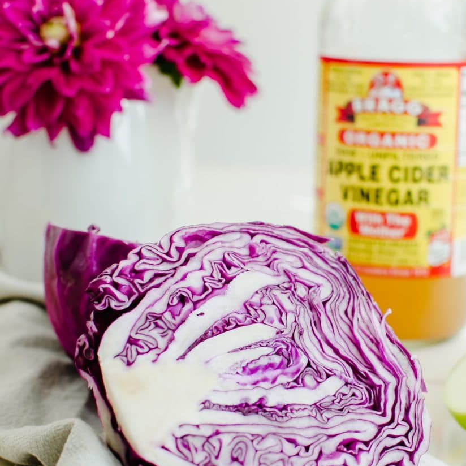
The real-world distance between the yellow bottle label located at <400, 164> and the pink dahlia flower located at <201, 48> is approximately 0.153 meters.
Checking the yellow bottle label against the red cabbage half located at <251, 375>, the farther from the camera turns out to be the yellow bottle label.
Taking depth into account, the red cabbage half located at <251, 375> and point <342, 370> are 0.045 meters apart.
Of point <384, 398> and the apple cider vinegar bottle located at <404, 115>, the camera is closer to point <384, 398>.
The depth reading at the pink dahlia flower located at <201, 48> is 0.877 meters.
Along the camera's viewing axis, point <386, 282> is 0.835 meters out.
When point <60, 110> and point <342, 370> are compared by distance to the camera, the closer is point <342, 370>.
